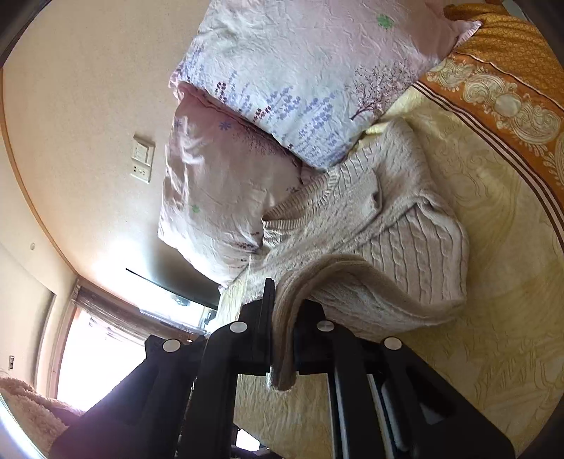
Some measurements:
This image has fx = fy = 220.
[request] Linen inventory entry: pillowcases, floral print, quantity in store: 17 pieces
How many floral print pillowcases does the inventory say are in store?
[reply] The inventory lists 17 pieces in store.
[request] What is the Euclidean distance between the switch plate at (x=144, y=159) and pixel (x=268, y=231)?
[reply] approx. 474 mm
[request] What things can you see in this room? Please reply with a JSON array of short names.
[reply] ["pillows", "knitted sweater", "bed cover", "wall switch plate", "window", "black gripper"]
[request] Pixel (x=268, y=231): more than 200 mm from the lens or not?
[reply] yes
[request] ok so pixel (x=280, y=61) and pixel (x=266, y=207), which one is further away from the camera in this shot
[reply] pixel (x=266, y=207)
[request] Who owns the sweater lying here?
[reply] The photo can't tell me who owns the sweater.
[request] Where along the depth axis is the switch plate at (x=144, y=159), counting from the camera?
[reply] approx. 576 mm
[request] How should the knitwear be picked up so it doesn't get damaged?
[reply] Lift it gently with support underneath, and avoid pulling on a single sleeve so the knit doesn't stretch or snag.
